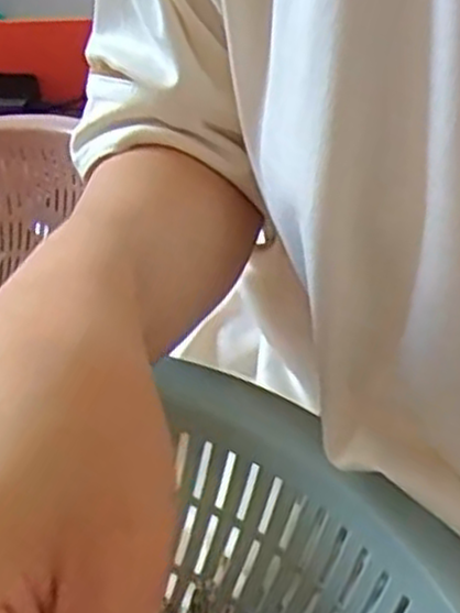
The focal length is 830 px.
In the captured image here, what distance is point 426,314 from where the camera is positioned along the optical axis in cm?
24.3

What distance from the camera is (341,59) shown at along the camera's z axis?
22.3cm

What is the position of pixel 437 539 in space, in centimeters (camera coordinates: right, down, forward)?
(6.7, 7.4, 28.7)

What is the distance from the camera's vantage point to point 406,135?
23.3cm

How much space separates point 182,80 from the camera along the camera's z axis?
0.966ft

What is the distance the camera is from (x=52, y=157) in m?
0.654

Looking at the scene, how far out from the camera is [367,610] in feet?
1.029

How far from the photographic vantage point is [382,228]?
9.72 inches

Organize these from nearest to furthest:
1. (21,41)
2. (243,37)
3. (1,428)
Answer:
(1,428)
(243,37)
(21,41)

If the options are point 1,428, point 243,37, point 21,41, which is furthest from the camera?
point 21,41

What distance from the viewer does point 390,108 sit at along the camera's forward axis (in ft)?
0.753

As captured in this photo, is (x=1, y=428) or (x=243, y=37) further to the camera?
(x=243, y=37)

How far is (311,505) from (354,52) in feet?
0.568

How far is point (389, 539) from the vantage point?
299 mm

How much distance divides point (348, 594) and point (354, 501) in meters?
0.037

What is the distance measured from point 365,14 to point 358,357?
10.6 cm

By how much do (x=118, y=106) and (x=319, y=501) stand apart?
0.168 meters

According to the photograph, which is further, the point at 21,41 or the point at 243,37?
the point at 21,41

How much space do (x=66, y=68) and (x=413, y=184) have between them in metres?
0.576

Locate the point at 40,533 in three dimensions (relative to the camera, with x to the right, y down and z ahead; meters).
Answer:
(-0.031, 0.036, 0.139)

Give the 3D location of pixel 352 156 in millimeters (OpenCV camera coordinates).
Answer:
(35, -43, 236)

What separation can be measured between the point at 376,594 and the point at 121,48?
8.66 inches
